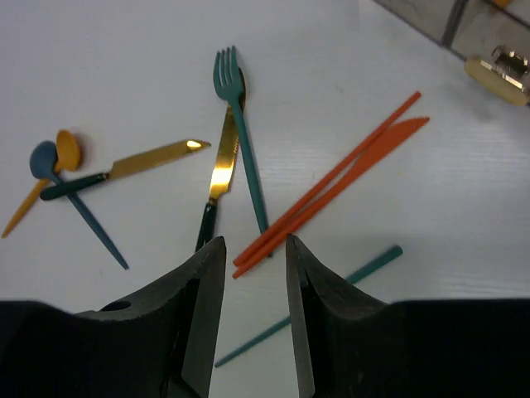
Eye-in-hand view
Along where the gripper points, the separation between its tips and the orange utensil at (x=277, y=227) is 0.069 metres.
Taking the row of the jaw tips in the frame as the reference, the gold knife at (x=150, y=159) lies above it.
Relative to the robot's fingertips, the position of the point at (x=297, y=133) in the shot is higher.
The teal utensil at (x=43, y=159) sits 0.303 metres from the gripper's fingertips.
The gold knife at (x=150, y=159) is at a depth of 0.303 metres.
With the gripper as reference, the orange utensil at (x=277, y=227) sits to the right.
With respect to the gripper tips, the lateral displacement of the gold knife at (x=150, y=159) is 0.102 metres left.
